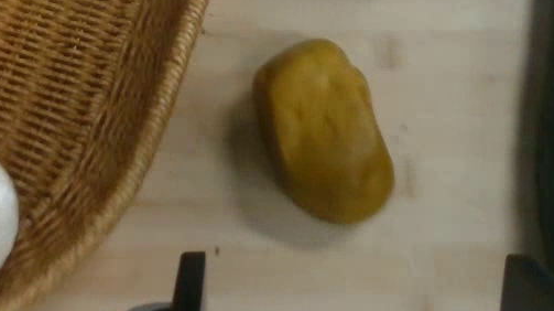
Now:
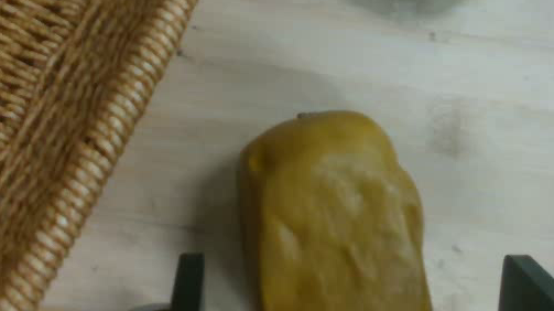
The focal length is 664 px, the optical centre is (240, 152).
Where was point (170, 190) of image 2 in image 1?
[211, 117]
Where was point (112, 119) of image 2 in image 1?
[180, 47]
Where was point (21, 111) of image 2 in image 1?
[110, 80]
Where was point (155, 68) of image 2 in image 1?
[198, 16]
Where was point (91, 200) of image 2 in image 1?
[175, 91]
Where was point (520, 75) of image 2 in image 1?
[427, 12]
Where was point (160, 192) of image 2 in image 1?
[205, 119]
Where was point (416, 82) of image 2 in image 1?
[360, 26]
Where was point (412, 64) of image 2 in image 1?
[355, 16]
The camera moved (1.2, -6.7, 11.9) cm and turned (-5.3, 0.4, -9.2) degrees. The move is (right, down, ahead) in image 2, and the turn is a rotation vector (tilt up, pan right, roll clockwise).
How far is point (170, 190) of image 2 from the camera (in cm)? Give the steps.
Same point in image 1: (211, 117)
Lens distortion: small
Corrected for the turn = (211, 117) rotated by (5.3, -0.4, 9.2) degrees = (217, 51)
Disparity in y = 51 − 190 = -139 px
Pixels from centre = 51 − 152 = -101 px
Depth = (focal length × move down − pixels from centre × move ahead) / disparity = (664 × (-6.7) − (-101) × 11.9) / (-139) = (-4448.8 − (-1201.9)) / (-139) = -3246.9 / (-139) = 23.4 cm
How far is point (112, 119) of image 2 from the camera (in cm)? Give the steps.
Same point in image 1: (180, 47)
Lens distortion: small
Corrected for the turn = (180, 47) rotated by (5.3, -0.4, 9.2) degrees = (197, -26)
Disparity in y = -26 − 119 = -145 px
Pixels from centre = -26 − 152 = -178 px
Depth = (focal length × move down − pixels from centre × move ahead) / disparity = (664 × (-6.7) − (-178) × 11.9) / (-145) = (-4448.8 − (-2118.2)) / (-145) = -2330.6 / (-145) = 16.1 cm
